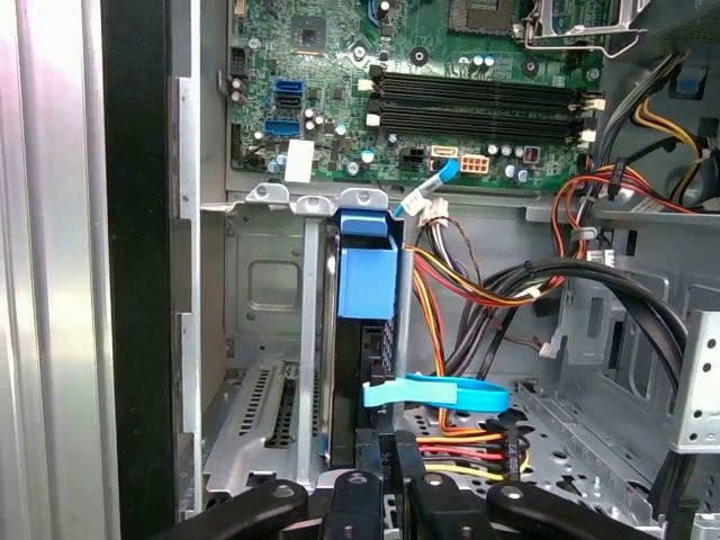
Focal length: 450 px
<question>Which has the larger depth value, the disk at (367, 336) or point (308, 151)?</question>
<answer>point (308, 151)</answer>
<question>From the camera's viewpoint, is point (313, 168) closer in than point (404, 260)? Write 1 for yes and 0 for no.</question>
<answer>0</answer>
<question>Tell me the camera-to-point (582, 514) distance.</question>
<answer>93mm</answer>
